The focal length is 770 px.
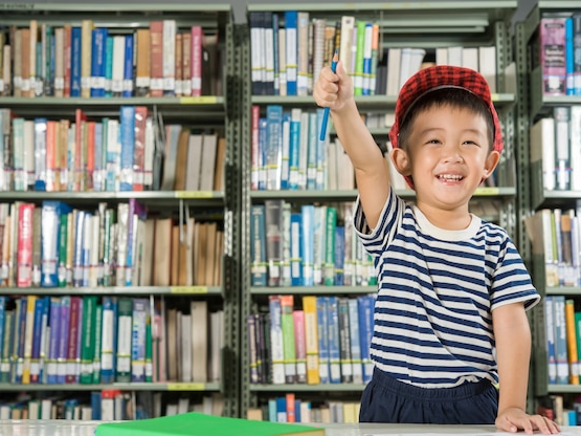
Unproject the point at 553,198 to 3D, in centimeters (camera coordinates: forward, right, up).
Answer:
(324, 111, 8)

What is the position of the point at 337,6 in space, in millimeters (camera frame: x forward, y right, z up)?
(3315, 203, 908)

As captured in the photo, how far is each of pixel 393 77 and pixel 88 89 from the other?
1.33 metres

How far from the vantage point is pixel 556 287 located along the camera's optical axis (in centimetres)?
317

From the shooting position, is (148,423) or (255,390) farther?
(255,390)

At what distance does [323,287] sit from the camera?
322cm

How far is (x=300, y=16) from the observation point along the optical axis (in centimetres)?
333

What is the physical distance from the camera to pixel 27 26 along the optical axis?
11.5 feet

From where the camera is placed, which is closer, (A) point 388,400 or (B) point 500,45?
(A) point 388,400

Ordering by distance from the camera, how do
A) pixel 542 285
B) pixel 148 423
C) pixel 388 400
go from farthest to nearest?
pixel 542 285, pixel 388 400, pixel 148 423

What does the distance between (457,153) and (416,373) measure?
1.23 ft

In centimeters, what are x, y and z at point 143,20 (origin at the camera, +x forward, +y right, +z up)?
(349, -67, 90)

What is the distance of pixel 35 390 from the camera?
11.2ft

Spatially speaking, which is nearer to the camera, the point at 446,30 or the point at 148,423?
the point at 148,423

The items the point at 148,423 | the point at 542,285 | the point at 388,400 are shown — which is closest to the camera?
the point at 148,423

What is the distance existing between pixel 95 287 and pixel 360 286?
111 cm

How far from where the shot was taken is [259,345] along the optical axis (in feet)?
10.6

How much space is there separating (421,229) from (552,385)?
6.84ft

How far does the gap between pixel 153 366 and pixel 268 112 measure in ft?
3.88

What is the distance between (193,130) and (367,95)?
0.90 meters

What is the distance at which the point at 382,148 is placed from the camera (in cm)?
342

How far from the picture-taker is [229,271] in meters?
3.36

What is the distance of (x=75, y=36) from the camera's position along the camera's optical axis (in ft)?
11.1
